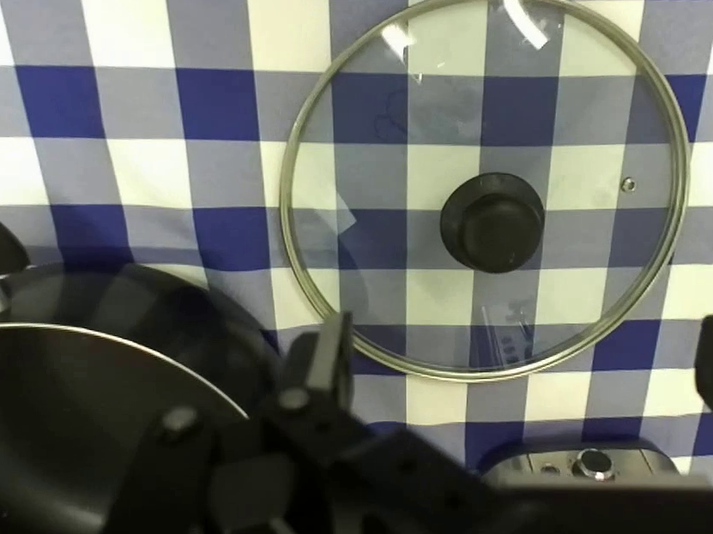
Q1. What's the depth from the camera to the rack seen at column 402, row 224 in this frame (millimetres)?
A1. I can't tell, because I don't see any rack.

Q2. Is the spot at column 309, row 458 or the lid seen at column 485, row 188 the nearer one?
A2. The spot at column 309, row 458

